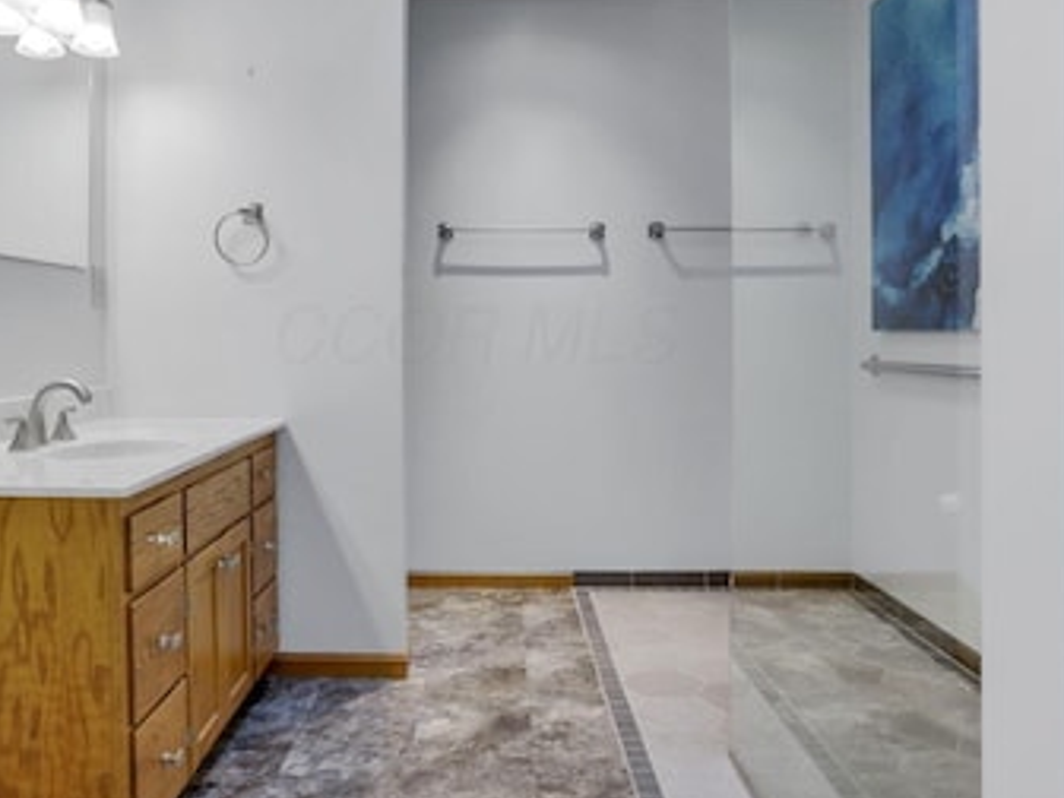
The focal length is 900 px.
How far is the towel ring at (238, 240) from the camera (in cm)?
273.6
